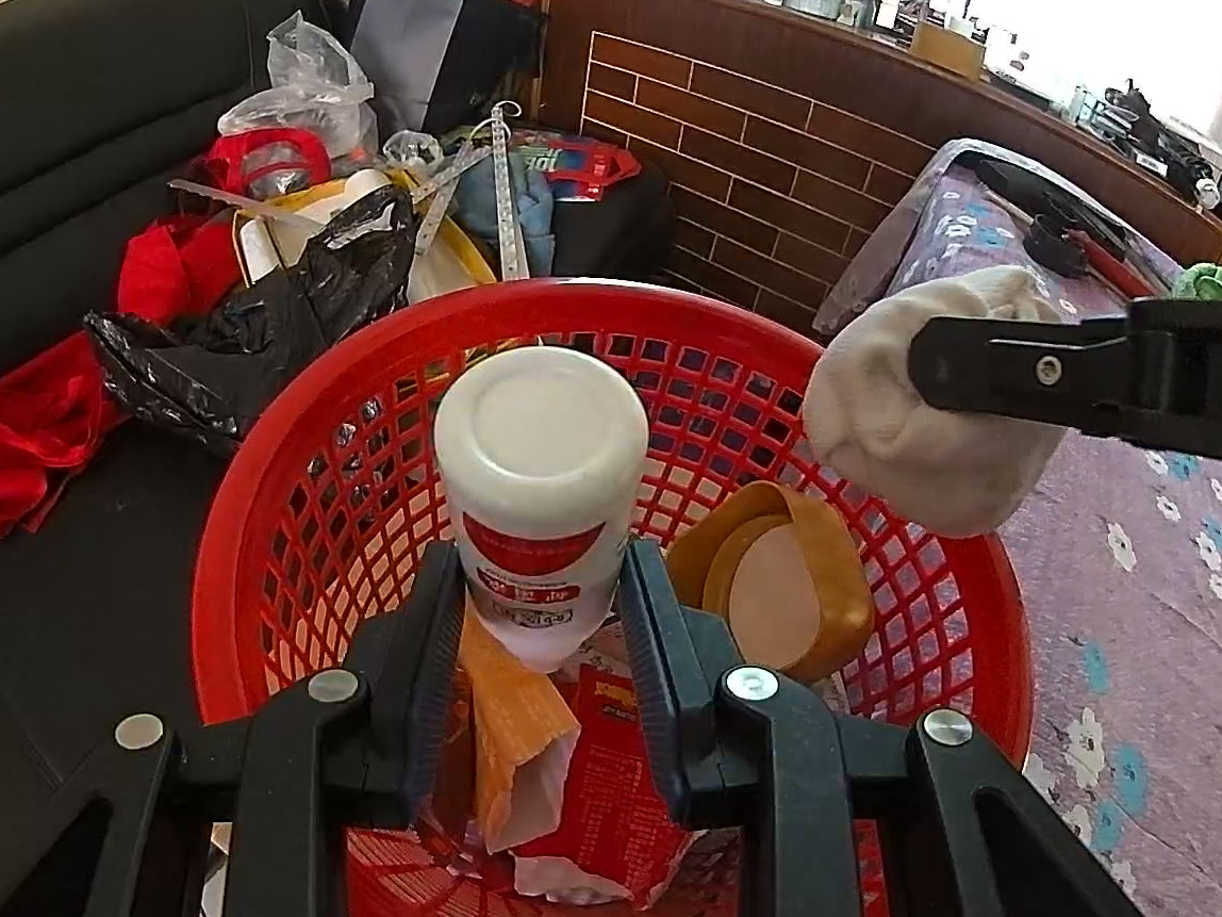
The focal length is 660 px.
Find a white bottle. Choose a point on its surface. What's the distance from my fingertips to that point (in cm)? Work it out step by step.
Where the fingertips would meet: pixel (541, 560), depth ≈ 13.1 cm
White bottle: pixel (544, 428), depth ≈ 8.9 cm
Forward = object depth − fingertip depth = 8.9 − 13.1 = -4.2 cm
Right of the fingertips ≈ 0.1 cm
Down from the fingertips ≈ -2.9 cm
Distance = √(forward² + right² + down²) = √((-4.2)² + 0.1² + (-2.9)²) = 5.1 cm
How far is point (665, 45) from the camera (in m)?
0.906
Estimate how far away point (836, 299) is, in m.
0.745
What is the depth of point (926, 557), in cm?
17.2
